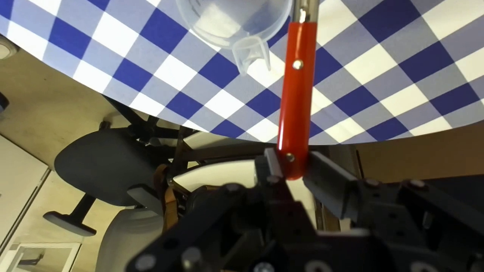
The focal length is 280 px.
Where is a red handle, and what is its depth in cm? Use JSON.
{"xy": [295, 118], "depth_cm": 15.6}
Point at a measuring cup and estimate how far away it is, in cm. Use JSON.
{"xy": [236, 23], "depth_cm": 30.3}
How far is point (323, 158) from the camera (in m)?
0.151
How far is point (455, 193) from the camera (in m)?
0.782
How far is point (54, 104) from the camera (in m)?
1.647
